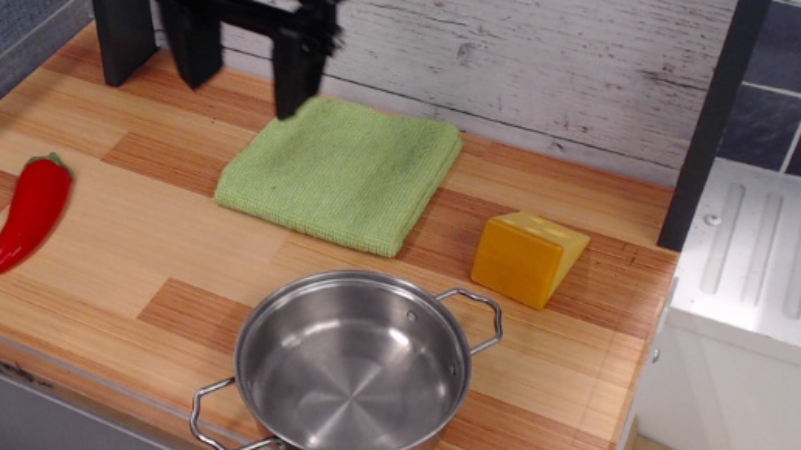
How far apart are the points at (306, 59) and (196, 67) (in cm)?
7.2
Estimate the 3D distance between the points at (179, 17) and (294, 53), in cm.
6.5
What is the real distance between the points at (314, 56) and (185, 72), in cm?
7.5
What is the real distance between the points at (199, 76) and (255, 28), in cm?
5.2
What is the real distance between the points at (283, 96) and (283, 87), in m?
0.006
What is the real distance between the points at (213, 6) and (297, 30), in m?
0.05
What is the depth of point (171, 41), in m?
0.46
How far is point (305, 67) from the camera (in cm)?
42.1
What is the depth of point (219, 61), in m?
0.48
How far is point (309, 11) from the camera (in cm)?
41.3
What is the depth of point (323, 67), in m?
0.44
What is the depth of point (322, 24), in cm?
41.1
